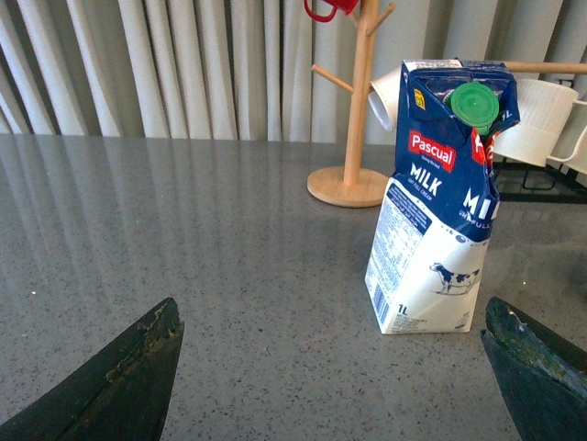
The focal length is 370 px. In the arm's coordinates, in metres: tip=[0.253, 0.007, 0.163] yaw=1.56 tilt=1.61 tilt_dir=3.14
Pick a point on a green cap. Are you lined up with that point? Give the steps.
Green cap: pixel (473, 103)
Spot straight below the gripper: below the picture
Gap right in the picture: about 0.099 m
Gap up in the picture: about 0.152 m
Picture right, in the arm's axes = (cos(yaw), sin(yaw)) = (cos(1.56), sin(1.56)) = (0.011, 1.000)
Picture up, in the arm's axes = (-sin(yaw), cos(yaw)) = (-1.000, 0.011)
Move = gap right * picture right + gap up * picture up = 0.099 * (0.011, 1.000) + 0.152 * (-1.000, 0.011) = (-0.151, 0.101) m
New position = tip + move = (0.253, 0.007) + (-0.151, 0.101) = (0.102, 0.108) m
Distance to move = sqrt((-0.151)^2 + 0.101^2) = 0.182 m
Lined up (within 0.02 m)? 0.182 >= 0.02, so no
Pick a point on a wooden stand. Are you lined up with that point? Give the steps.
Wooden stand: pixel (349, 186)
Spot straight below the gripper: below the picture
Gap right in the picture: about 0.076 m
Gap up in the picture: about 0.418 m
Picture right, in the arm's axes = (cos(yaw), sin(yaw)) = (cos(1.56), sin(1.56)) = (0.011, 1.000)
Picture up, in the arm's axes = (-sin(yaw), cos(yaw)) = (-1.000, 0.011)
Move = gap right * picture right + gap up * picture up = 0.076 * (0.011, 1.000) + 0.418 * (-1.000, 0.011) = (-0.417, 0.081) m
New position = tip + move = (0.253, 0.007) + (-0.417, 0.081) = (-0.164, 0.088) m
Distance to move = sqrt((-0.417)^2 + 0.081^2) = 0.425 m
Lined up (within 0.02 m)? 0.425 >= 0.02, so no
